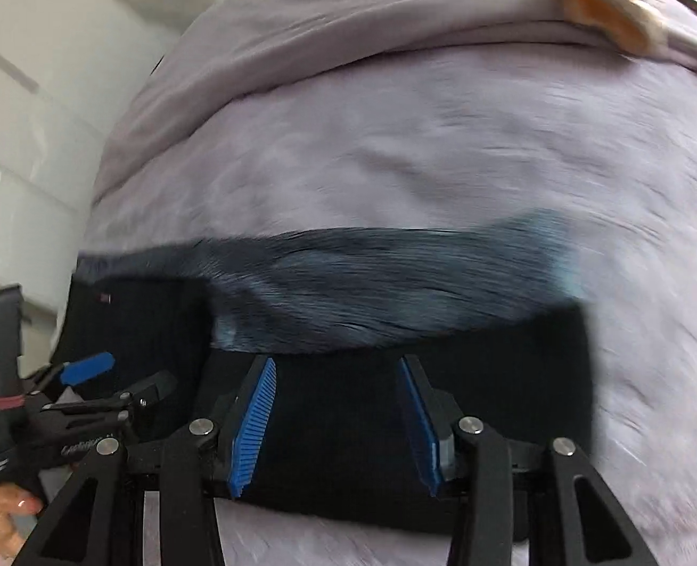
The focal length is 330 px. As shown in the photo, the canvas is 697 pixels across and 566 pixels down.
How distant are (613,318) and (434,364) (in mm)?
120

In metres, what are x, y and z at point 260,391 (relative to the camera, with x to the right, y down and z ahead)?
(-0.029, 0.036, 0.101)

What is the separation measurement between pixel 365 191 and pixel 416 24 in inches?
7.97

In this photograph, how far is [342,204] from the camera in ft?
0.771

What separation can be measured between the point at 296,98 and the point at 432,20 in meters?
0.167

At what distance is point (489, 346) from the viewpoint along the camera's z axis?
181 millimetres

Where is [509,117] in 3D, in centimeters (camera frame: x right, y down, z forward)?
(12.8, -12.9, 21.1)

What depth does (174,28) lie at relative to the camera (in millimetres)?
1210

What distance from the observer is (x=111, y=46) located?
914mm

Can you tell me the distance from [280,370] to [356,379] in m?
0.060

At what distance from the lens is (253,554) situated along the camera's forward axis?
0.650ft

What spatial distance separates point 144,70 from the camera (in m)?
1.125

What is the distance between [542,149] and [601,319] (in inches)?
4.96

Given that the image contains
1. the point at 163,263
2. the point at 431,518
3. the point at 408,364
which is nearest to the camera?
the point at 408,364

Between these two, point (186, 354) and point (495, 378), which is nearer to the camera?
point (495, 378)

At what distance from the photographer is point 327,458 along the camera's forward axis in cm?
18.8

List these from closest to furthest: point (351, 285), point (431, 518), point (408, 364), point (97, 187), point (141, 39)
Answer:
point (408, 364) → point (431, 518) → point (351, 285) → point (97, 187) → point (141, 39)

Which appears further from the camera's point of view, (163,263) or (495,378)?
(163,263)

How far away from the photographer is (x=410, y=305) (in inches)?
7.90

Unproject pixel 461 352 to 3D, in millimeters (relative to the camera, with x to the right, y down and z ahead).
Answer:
(68, 42, 186)

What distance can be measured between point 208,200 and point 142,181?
7.76 inches

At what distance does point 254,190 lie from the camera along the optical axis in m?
0.269

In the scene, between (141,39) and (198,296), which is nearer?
(198,296)
